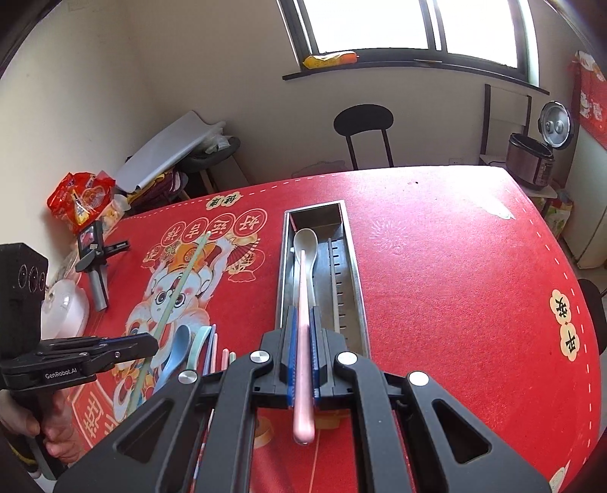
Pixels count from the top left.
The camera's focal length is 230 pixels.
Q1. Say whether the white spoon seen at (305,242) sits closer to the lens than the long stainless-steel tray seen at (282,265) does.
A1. no

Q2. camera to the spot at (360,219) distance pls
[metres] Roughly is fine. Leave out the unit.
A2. 0.38

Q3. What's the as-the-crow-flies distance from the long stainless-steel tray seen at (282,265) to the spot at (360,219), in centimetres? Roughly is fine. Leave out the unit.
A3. 17

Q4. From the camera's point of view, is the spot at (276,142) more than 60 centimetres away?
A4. yes

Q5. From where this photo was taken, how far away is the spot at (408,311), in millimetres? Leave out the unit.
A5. 257

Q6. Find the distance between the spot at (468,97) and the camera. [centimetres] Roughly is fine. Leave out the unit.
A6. 76

